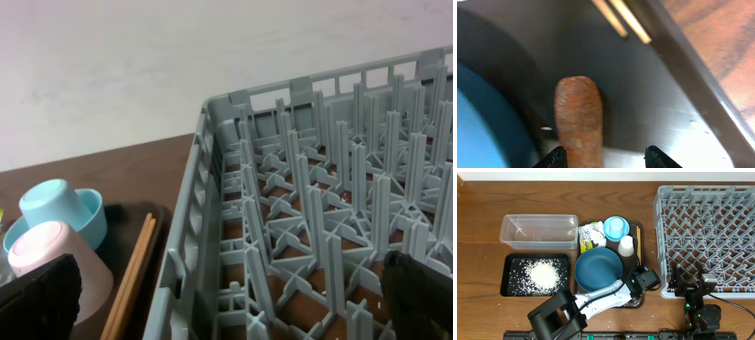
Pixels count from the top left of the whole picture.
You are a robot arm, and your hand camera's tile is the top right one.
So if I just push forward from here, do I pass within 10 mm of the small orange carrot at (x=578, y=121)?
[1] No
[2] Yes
[1] No
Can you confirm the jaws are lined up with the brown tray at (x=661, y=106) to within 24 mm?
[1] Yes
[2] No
[2] No
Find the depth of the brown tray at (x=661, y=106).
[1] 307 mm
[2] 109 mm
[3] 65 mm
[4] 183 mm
[2] 109 mm
